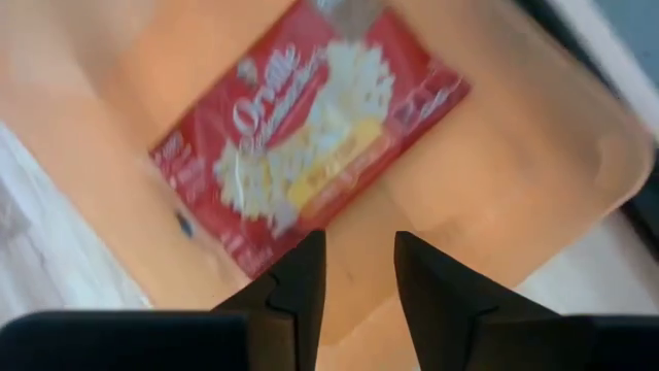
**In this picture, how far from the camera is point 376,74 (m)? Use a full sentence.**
The distance between the lens and point 376,74 is 0.188 meters.

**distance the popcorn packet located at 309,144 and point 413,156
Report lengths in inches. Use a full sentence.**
A string stretched from the popcorn packet located at 309,144 to point 413,156 would measure 2.3 inches.

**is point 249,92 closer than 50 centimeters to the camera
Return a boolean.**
true

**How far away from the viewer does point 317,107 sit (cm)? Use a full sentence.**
In camera coordinates, point 317,107 has a depth of 19.2 centimeters.

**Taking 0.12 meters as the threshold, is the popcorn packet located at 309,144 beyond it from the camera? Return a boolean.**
true

